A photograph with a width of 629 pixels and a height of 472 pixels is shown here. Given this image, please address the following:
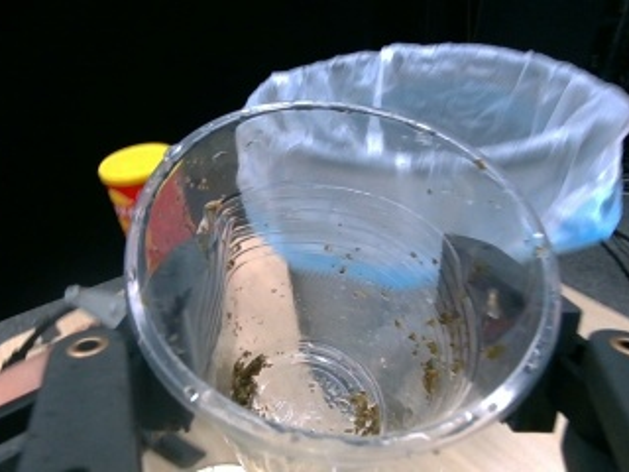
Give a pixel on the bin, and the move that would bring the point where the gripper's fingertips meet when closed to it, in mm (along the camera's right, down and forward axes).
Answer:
(508, 128), offset (158, -96, 252)

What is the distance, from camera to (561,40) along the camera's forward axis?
1.398 meters

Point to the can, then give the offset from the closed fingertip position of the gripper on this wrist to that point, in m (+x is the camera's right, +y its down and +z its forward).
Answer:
[130,181], offset (-0.169, -0.055, 0.265)

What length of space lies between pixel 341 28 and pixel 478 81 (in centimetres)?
65.0

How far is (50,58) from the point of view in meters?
0.661

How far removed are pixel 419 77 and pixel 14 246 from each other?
0.776m

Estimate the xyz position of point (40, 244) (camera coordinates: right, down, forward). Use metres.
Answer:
(-0.529, 0.017, 0.792)

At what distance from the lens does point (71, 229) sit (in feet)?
2.657

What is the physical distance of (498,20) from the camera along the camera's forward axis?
4.311ft

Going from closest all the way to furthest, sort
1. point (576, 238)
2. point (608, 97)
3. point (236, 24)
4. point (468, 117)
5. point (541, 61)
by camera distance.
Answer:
1. point (576, 238)
2. point (608, 97)
3. point (541, 61)
4. point (468, 117)
5. point (236, 24)

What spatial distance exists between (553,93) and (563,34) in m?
1.344

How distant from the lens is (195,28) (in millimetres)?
759

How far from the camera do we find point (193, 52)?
77.4 centimetres

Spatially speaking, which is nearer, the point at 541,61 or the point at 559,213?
the point at 559,213

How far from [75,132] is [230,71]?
311mm

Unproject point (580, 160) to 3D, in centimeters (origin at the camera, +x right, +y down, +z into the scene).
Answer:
(13.6, -3.9, 22.5)

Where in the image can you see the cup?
(339, 286)

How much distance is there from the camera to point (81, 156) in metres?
0.756

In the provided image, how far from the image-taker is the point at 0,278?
780 millimetres

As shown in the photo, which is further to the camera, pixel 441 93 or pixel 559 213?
pixel 441 93
